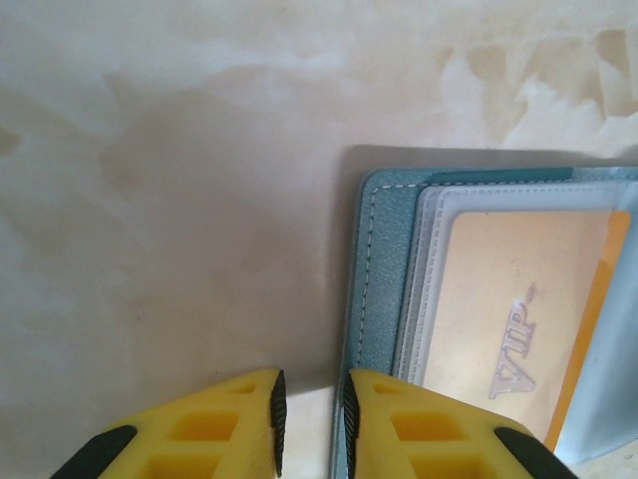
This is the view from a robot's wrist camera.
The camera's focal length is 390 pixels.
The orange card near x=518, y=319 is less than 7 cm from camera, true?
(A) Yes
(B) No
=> B
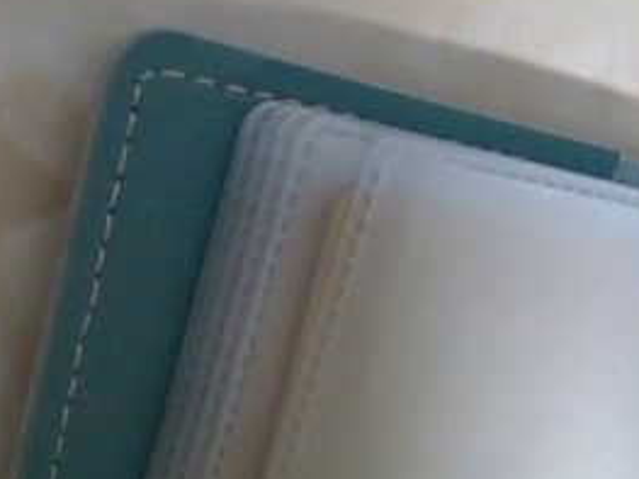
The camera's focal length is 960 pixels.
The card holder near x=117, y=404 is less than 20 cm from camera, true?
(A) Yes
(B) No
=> A
